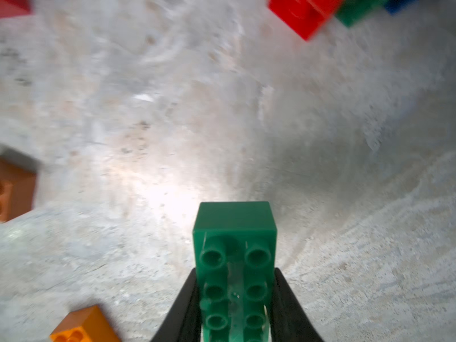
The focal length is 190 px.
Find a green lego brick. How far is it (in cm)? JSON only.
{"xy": [234, 228], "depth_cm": 7.1}
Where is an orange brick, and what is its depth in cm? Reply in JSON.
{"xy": [84, 327], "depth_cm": 15.9}
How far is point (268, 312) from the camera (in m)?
0.083
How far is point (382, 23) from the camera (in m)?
0.113
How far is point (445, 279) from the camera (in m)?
0.155
